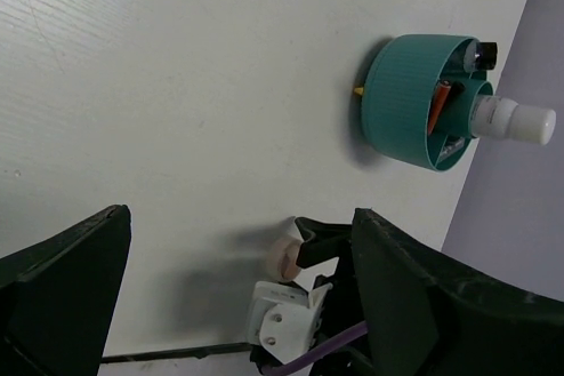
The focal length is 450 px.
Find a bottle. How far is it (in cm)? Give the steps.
Pixel: (500, 118)
Opposite edges: (511, 138), (515, 102)
Apparent size = sqrt((515 - 511)^2 + (138 - 102)^2) = 36 px
Actual size: about 3.6 cm
Distance from the camera = focal length * actual size / apparent size = 450 * 3.6 / 36 = 45.0 cm
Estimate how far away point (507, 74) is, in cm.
87.7
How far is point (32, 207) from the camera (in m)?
0.288
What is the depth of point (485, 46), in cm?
46.4
